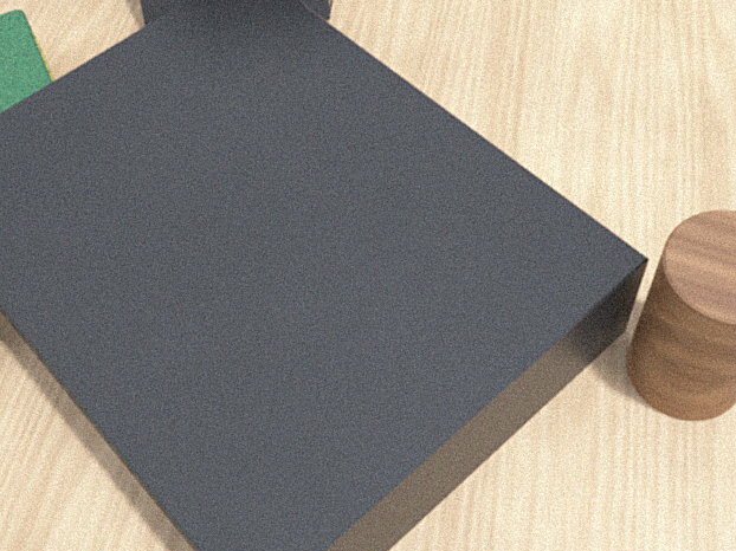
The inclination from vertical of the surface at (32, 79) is 90 degrees.
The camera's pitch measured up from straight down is 34 degrees.
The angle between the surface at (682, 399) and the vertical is 0 degrees.
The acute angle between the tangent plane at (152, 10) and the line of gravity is 22 degrees.
